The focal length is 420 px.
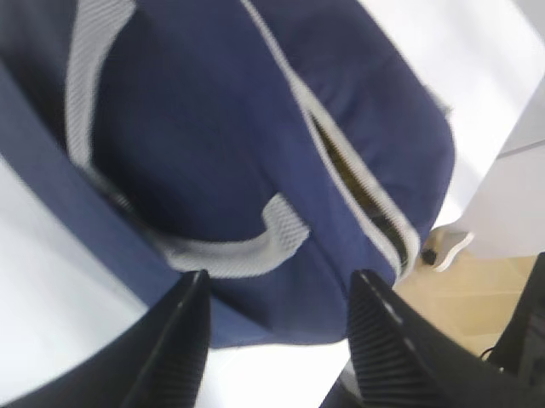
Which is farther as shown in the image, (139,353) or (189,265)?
(189,265)

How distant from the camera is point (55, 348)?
27.9cm

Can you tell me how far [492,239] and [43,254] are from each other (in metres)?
1.382

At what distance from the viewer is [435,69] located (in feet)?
1.818

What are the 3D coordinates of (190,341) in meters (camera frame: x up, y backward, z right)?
(-0.034, -0.095, -0.019)

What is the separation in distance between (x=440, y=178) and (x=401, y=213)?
3.3 centimetres

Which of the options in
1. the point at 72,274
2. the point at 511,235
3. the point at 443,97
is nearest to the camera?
the point at 72,274

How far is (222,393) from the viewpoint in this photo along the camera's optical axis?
0.322 m

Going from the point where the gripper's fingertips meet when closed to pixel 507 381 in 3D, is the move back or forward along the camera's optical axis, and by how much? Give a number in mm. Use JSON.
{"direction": "back", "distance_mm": 51}

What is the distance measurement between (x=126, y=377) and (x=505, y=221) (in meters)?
1.417

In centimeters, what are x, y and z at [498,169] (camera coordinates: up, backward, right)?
(5.8, -117.4, 62.8)

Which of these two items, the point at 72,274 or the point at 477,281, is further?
the point at 477,281

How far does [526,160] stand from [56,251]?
1151 mm

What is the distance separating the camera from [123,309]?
0.304 metres

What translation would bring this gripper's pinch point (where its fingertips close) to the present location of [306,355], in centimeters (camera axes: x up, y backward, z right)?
(-10.8, -24.5, 2.7)

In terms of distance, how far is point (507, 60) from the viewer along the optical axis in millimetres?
651

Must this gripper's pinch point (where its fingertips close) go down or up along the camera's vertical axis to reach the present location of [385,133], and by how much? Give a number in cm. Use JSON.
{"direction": "up", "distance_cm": 6.6}

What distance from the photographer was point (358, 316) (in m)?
0.108

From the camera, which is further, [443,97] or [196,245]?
[443,97]

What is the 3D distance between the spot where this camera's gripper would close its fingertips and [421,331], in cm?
4.5

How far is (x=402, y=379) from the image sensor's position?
0.078 meters

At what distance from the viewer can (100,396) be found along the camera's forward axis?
6.2 cm

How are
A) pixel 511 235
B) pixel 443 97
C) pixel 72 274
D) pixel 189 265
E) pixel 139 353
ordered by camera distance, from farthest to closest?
pixel 511 235, pixel 443 97, pixel 72 274, pixel 189 265, pixel 139 353

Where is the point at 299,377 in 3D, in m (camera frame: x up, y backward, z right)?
(-0.159, -0.356, 0.023)

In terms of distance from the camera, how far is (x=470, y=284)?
5.222 feet
